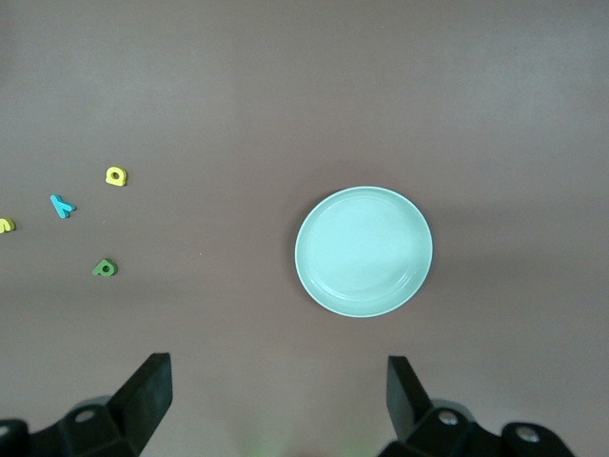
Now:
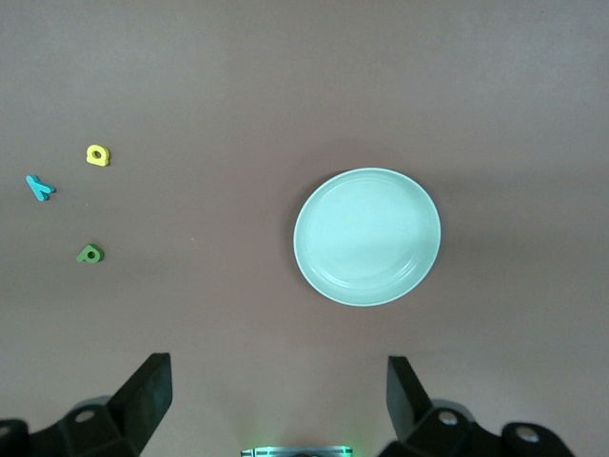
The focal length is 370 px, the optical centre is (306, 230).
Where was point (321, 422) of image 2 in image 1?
[322, 435]
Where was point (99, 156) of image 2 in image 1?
[117, 177]
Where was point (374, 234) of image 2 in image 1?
[370, 249]
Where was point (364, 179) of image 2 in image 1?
[360, 197]
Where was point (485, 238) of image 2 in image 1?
[475, 252]
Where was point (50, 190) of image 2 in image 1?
[71, 209]
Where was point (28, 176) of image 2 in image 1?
[52, 196]
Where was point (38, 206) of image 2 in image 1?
[60, 223]
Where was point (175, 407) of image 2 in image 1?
[179, 418]
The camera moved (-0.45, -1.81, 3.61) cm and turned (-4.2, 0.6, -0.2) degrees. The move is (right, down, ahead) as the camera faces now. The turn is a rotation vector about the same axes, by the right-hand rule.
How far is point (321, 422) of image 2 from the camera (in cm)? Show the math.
Match in image 1: (322, 435)
Lens distortion: small
Without the rotation = (322, 435) rotated by (4.2, -0.6, 0.2) degrees = (317, 401)
Disparity in y = 401 - 422 = -21 px
Pixels from centre = 401 - 230 = 171 px
Depth = (focal length * move down - pixels from centre * move ahead) / disparity = (370 * (-1.81) - 171 * 3.61) / (-21) = (-669.7 - 617.31) / (-21) = -1287.01 / (-21) = 61.3 cm
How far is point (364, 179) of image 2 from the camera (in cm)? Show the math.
Match in image 1: (360, 197)
Lens distortion: small
Without the rotation = (360, 197) rotated by (4.2, -0.6, 0.2) degrees = (357, 170)
Disparity in y = 170 - 179 = -9 px, too small to triangulate
Depth: about 47.7 cm
